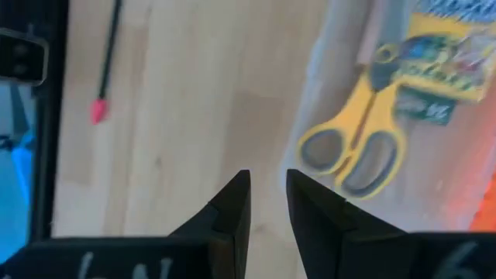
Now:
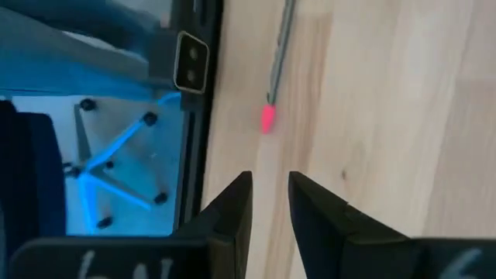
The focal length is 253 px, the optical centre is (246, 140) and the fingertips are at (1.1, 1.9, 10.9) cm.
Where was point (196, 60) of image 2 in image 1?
[26, 55]
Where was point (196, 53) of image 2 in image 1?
[25, 48]
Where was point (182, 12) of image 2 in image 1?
[8, 10]
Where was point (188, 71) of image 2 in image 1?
[16, 65]
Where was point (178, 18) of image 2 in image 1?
[4, 15]
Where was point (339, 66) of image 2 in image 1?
[153, 70]
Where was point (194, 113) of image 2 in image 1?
[44, 99]
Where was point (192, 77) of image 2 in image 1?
[21, 69]
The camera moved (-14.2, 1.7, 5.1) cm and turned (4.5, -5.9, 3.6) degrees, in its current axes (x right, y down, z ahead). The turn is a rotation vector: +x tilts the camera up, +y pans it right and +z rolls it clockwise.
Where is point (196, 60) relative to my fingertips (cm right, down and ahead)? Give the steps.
Match in image 1: (26, 55)
Lens distortion: small
With the camera's turn undone = (26, 55) rotated by (-4.5, 5.9, -3.6) degrees = (68, 94)
Disparity in x = 68 − 196 = -128 px
Pixels from centre = 68 − 246 = -178 px
Depth = (focal length × move right − pixels from centre × move ahead) ÷ disparity = (253 × (-14.2) − (-178) × 5.1) ÷ (-128) = (-3592.6 − (-907.8)) ÷ (-128) = -2684.8 ÷ (-128) = 21.0 cm
Right of the camera = (x − centre x) × depth ÷ focal length = (196 − 246) × 21.0 ÷ 253 = -4.2 cm
Down from the camera = (y − centre y) × depth ÷ focal length = (60 − 140) × 21.0 ÷ 253 = -6.6 cm
Offset = (right, down, depth) − fingertips = (-4.2, -6.6, 21.0) − (1.1, 1.9, 10.9) = (-5.3, -8.5, 10.1) cm
Is that point where the fingertips would close? no
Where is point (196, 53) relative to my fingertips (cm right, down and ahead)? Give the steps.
Match in image 1: (25, 48)
Lens distortion: small
With the camera's turn undone = (25, 48) rotated by (-4.5, 5.9, -3.6) degrees = (67, 88)
Disparity in x = 67 − 196 = -129 px
Pixels from centre = 67 − 246 = -179 px
Depth = (focal length × move right − pixels from centre × move ahead) ÷ disparity = (253 × (-14.2) − (-179) × 5.1) ÷ (-129) = (-3592.6 − (-912.9)) ÷ (-129) = -2679.7 ÷ (-129) = 20.8 cm
Right of the camera = (x − centre x) × depth ÷ focal length = (196 − 246) × 20.8 ÷ 253 = -4.1 cm
Down from the camera = (y − centre y) × depth ÷ focal length = (53 − 140) × 20.8 ÷ 253 = -7.2 cm
Offset = (right, down, depth) − fingertips = (-4.1, -7.2, 20.8) − (1.1, 1.9, 10.9) = (-5.2, -9.1, 9.9) cm
Is that point where the fingertips would close? no
